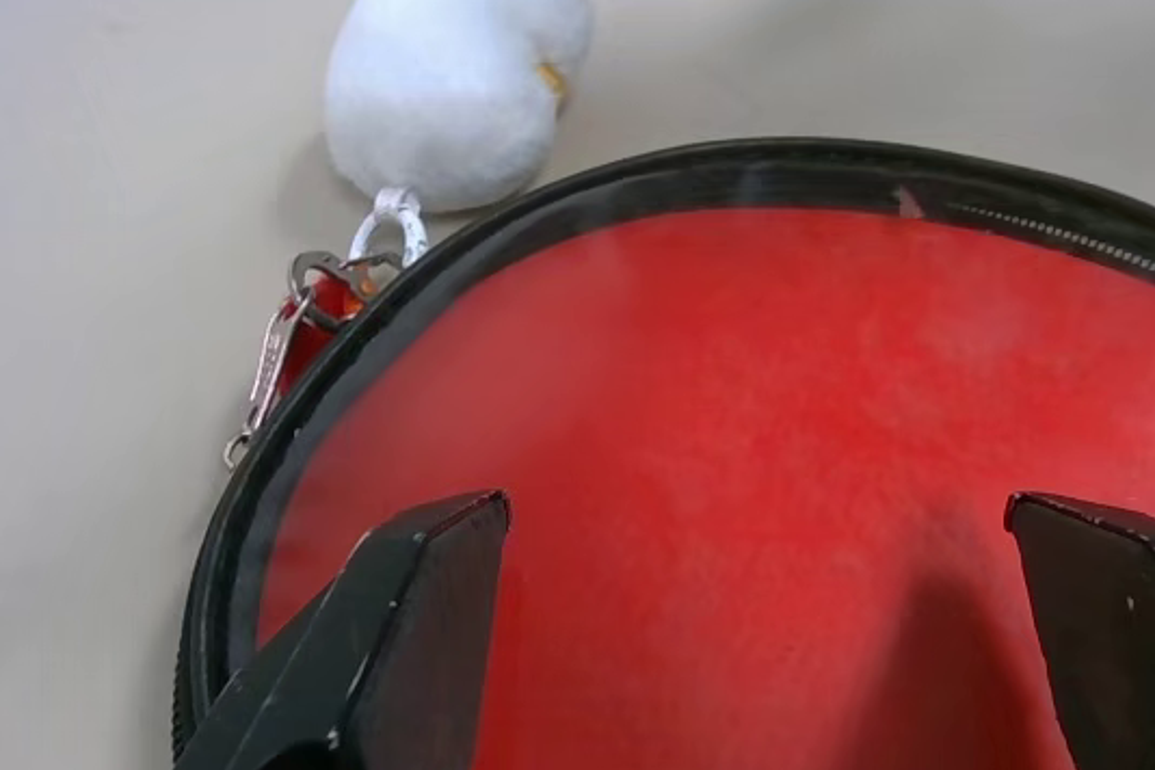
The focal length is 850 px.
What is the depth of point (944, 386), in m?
0.128
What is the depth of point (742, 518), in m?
0.116
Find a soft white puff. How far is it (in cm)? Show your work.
Position in the image: (463, 37)
Endpoints: (344, 24), (559, 105)
Apparent size = √((559 - 344)² + (105 - 24)²) = 230 px
True size ≈ 4.4 cm
Distance from the camera = focal length · true size / apparent size = 850 · 4.4 / 230 = 16.3 cm
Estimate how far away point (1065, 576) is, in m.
0.092
